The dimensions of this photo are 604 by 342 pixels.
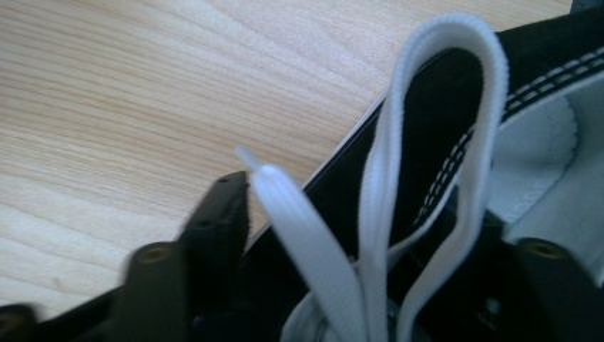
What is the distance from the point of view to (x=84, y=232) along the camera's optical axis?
12.9 centimetres

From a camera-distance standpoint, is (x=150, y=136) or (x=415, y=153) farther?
(x=150, y=136)

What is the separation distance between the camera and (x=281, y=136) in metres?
0.131

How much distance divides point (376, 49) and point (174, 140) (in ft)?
0.309

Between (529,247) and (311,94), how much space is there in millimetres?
93

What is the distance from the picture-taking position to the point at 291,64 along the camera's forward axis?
13.1cm

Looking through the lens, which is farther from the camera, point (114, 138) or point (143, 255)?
point (114, 138)

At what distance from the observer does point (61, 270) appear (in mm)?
129

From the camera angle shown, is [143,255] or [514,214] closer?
[143,255]

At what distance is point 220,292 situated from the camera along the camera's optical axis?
0.072 meters

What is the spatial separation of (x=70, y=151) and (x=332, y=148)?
0.110 metres

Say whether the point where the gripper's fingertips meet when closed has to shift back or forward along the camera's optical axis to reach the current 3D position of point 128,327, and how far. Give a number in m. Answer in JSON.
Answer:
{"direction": "back", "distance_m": 0.065}

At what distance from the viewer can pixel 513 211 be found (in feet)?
0.401

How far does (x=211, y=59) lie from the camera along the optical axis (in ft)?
0.428

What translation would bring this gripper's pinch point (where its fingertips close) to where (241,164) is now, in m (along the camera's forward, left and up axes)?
(0.019, 0.034, 0.009)

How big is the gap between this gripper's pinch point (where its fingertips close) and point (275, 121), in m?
0.038

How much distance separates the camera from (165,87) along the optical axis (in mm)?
130

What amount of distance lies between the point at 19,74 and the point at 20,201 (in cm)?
5.3

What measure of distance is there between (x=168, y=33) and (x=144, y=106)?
0.032m

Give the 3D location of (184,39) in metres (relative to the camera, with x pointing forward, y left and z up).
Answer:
(0.130, 0.049, 0.056)

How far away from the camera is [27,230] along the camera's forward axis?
0.128 meters

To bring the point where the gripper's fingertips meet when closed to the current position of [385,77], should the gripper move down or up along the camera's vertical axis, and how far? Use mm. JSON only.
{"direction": "up", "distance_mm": 46}

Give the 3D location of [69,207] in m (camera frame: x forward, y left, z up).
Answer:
(0.129, 0.097, -0.015)

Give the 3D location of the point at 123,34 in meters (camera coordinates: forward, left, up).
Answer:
(0.129, 0.075, 0.057)

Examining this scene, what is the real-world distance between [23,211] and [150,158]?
0.187 ft
